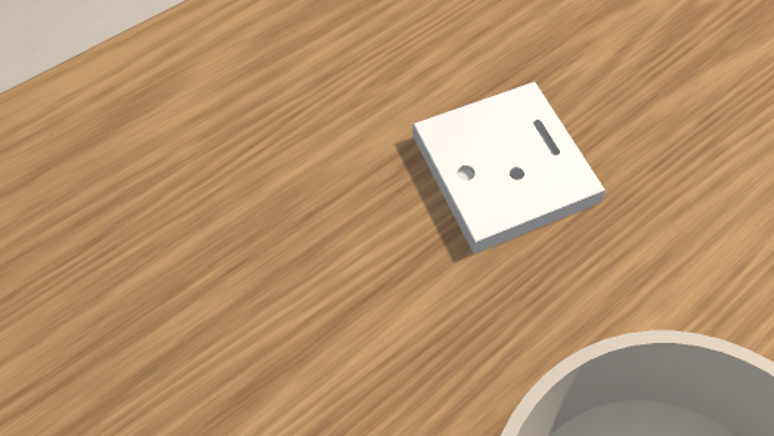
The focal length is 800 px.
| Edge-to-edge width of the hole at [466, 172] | 0.9 cm |
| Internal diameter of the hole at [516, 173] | 0.7 cm |
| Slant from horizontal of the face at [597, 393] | 79° |
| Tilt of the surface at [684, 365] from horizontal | 83° |
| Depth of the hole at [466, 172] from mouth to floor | 0.4 cm |
